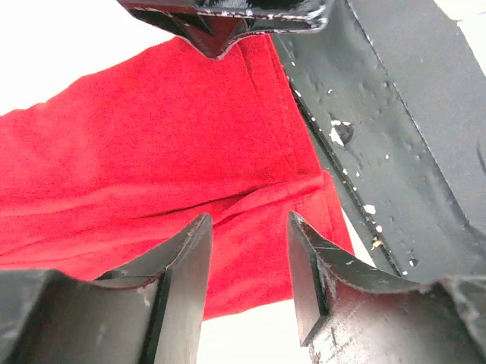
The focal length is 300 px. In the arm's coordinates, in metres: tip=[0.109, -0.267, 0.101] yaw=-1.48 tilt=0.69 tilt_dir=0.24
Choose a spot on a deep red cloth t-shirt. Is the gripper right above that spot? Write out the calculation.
Deep red cloth t-shirt: pixel (153, 168)
Spot straight below the gripper: (263, 188)
Offset right in the picture ≈ -0.091 m
Offset up in the picture ≈ 0.013 m
Picture right, in the arm's axes = (cos(yaw), sin(yaw)) = (cos(-1.48), sin(-1.48)) = (0.091, -0.996)
Picture up, in the arm's axes = (-sin(yaw), cos(yaw)) = (0.996, 0.091)
Move = offset right × picture right + offset up × picture up = -0.091 × (0.091, -0.996) + 0.013 × (0.996, 0.091) = (0.005, 0.092) m
Goal = tip + move = (0.109, -0.267) + (0.005, 0.092) = (0.114, -0.175) m
Length of the move = √(0.005² + 0.092²) = 0.092 m
Lined up (within 0.02 m)? 0.092 ≥ 0.02, so no
